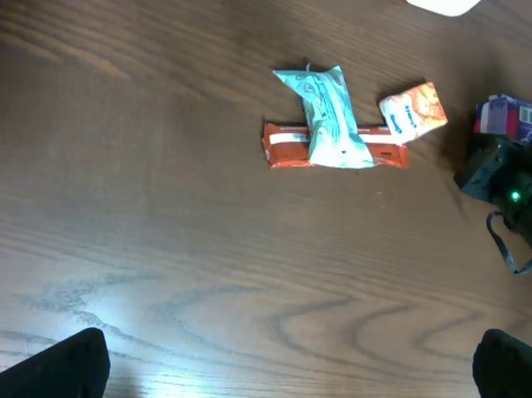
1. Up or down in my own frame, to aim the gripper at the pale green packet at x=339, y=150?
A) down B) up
A
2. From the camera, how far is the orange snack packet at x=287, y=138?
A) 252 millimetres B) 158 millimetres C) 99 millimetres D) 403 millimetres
D
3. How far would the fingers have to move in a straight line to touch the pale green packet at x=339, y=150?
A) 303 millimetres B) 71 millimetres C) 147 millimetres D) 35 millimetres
A
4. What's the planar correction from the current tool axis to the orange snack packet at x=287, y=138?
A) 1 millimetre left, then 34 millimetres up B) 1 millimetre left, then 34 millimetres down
B
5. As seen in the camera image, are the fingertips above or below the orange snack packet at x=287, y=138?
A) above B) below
B
